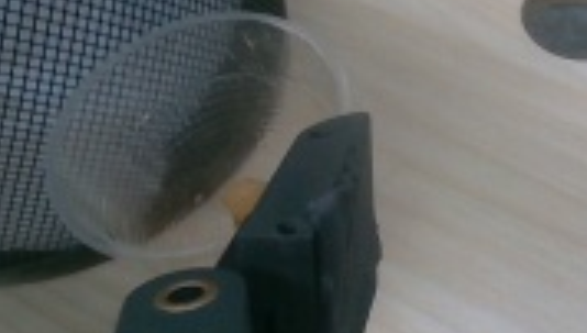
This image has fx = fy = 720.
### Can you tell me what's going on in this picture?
A dark gripper reaches in front of a clear round plastic container, with a small item by it and a mesh object behind, all on a pale wood-look surface.

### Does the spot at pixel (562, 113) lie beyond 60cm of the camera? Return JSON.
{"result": false}

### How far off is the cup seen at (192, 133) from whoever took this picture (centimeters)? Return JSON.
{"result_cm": 25.1}

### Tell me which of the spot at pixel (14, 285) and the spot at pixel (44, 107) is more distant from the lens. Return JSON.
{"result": "spot at pixel (14, 285)"}

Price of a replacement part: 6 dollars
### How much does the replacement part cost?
The replacement part costs 6 dollars.

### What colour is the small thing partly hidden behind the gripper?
It is orange.

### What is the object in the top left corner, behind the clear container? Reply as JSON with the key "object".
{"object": "dark mesh container"}

